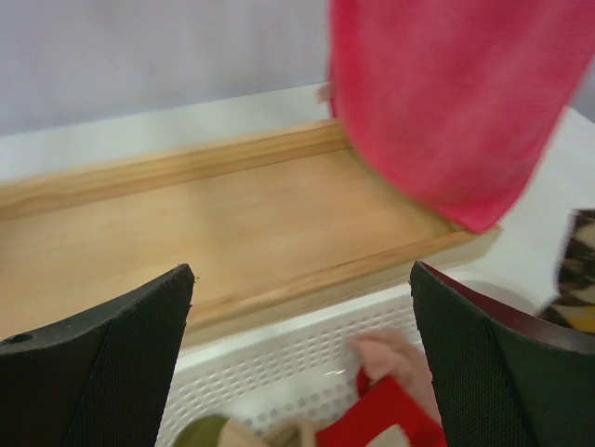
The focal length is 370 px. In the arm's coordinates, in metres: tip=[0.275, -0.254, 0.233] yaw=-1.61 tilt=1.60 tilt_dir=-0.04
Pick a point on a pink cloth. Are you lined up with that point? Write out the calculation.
Pink cloth: pixel (453, 88)
Going straight down, the gripper lands at: (289, 412)
Gap right in the picture ≈ 0.139 m
Gap up in the picture ≈ 0.222 m
Picture right, in the arm's axes = (cos(yaw), sin(yaw)) = (cos(-1.61), sin(-1.61)) = (-0.039, -0.999)
Picture up, in the arm's axes = (-sin(yaw), cos(yaw)) = (0.999, -0.039)
Move = gap right × picture right + gap up × picture up = 0.139 × (-0.039, -0.999) + 0.222 × (0.999, -0.039) = (0.216, -0.148) m
Target = tip + move = (0.275, -0.254) + (0.216, -0.148) = (0.491, -0.402) m
Length of the move = √(0.216² + (-0.148)²) = 0.262 m
Lined up (within 0.02 m)? 0.262 ≥ 0.02, so no
